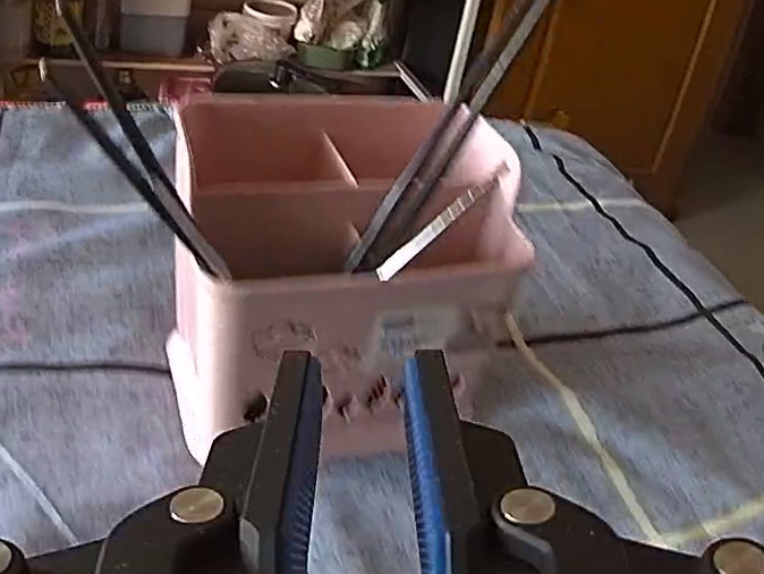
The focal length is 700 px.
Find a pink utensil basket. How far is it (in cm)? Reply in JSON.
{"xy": [330, 161], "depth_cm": 32.7}
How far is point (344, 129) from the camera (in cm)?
33.7
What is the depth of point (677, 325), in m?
0.452
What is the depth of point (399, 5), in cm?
171.1
